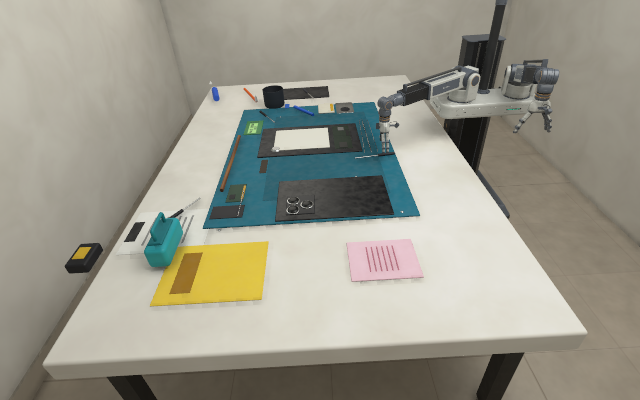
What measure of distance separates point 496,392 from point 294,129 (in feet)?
6.08

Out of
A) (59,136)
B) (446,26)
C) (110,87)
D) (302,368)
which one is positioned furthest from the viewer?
(446,26)

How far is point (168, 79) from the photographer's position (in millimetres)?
3822

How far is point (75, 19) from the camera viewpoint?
237.1 cm

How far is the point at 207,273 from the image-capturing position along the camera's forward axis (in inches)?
58.14

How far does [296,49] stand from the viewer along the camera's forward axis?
13.234ft

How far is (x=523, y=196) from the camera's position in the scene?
116.92 inches

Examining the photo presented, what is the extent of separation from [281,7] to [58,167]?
2695 millimetres

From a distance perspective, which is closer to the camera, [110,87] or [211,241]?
[211,241]

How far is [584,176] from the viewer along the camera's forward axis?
2.93 metres

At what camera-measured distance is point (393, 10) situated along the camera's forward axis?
12.583ft

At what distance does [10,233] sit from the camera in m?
1.78

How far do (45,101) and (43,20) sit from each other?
470mm

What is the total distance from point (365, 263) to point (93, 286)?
3.586 feet

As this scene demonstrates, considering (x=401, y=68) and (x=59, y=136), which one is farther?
(x=401, y=68)

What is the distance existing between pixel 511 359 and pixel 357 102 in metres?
2.06

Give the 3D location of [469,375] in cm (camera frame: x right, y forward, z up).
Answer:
(74.4, 181.6, -87.3)

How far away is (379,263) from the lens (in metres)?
1.47

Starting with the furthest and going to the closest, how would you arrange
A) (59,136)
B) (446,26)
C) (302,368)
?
(446,26) → (59,136) → (302,368)

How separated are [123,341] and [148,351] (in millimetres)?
110

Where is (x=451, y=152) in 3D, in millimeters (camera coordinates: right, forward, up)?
(782, 2172, 283)

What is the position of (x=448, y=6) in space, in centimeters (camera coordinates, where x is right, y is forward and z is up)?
(134.8, 383.0, 202.9)

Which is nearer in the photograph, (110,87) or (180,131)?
(110,87)
